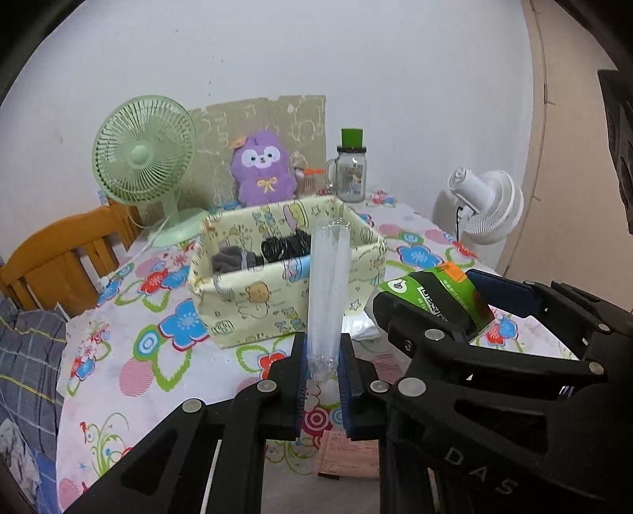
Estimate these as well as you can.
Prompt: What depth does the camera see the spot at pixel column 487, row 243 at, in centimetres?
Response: 68.6 cm

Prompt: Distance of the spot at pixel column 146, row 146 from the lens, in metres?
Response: 0.296 m

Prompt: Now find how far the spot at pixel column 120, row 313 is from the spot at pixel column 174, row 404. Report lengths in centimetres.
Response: 20.9 cm

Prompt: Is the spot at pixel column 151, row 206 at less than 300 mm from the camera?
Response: no

